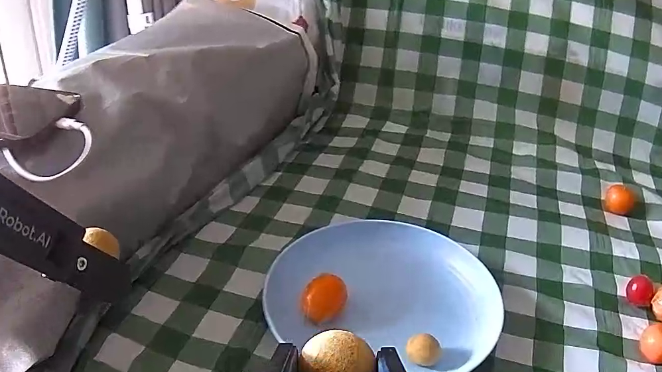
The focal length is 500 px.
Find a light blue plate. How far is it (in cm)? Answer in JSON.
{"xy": [411, 280], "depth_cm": 44.4}
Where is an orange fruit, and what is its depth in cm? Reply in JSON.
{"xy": [659, 343], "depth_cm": 36.1}
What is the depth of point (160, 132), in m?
0.435
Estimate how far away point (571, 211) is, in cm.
54.3
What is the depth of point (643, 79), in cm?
57.3
